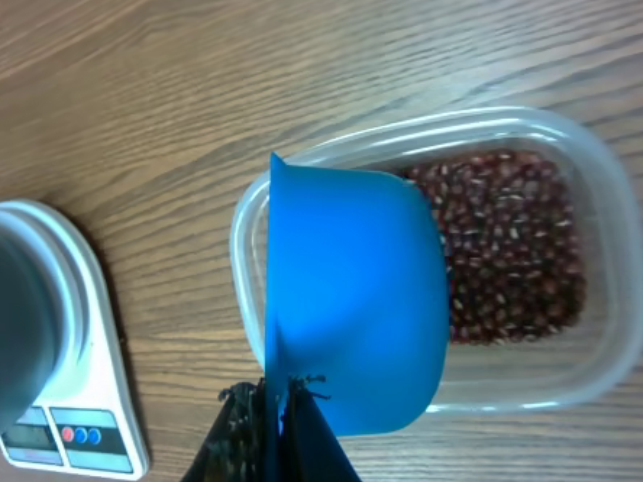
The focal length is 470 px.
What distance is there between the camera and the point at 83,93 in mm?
320

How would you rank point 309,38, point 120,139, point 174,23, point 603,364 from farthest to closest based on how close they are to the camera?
point 120,139, point 174,23, point 309,38, point 603,364

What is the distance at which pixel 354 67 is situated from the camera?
26.0 centimetres

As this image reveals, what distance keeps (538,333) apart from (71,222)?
1.037 ft

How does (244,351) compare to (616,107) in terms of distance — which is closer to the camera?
(616,107)

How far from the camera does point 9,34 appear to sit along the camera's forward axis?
334mm

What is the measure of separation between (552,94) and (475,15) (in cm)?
5.4

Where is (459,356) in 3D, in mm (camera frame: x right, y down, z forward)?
(75, 64, 266)

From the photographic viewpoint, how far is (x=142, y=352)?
1.111 ft

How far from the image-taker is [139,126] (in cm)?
30.9

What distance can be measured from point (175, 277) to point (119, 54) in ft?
0.514

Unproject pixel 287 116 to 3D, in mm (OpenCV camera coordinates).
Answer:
(-21, -73, 276)

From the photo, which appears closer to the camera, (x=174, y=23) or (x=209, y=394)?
(x=174, y=23)

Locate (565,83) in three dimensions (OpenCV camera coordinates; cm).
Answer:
(11.5, -7.5, 23.0)

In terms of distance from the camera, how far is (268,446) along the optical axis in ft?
0.226

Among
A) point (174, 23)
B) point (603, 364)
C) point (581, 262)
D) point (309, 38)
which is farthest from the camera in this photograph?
point (174, 23)

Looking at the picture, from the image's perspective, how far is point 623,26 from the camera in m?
0.220

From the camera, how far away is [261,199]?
212 mm

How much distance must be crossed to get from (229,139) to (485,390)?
20.8cm

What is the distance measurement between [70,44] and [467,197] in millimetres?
290

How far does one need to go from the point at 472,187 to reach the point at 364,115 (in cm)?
7.6

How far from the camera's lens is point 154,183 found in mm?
312

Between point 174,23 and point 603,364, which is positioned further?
point 174,23
